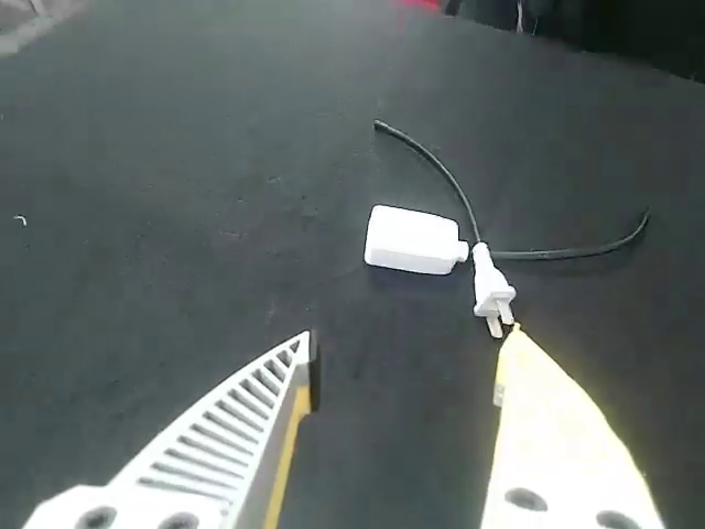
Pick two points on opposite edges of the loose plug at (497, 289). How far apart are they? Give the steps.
Real size ~ 2.1 cm
Endpoints: (473, 290), (514, 289)
Apparent size = sqrt((514 - 473)**2 + (290 - 289)**2) = 41 px
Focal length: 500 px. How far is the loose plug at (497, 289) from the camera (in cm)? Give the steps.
Distance = focal length * real size / apparent size = 500 * 2.1 / 41 = 25.6 cm
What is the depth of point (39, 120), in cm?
35.2
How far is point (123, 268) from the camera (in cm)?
28.3
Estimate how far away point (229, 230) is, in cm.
29.8
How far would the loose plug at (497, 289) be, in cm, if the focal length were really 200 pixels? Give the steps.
Distance = focal length * real size / apparent size = 200 * 2.1 / 41 = 10.2 cm
